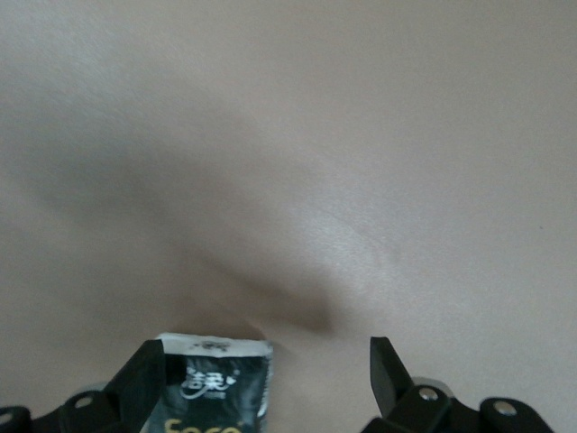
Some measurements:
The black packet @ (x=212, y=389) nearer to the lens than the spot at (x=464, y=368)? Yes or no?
Yes.
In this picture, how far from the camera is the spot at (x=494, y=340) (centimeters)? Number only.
18.3
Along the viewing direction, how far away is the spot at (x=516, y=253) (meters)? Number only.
0.182
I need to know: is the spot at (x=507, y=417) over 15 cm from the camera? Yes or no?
No.
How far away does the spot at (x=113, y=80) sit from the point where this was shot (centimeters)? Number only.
15.8
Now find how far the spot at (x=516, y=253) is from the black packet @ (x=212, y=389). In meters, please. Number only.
0.164
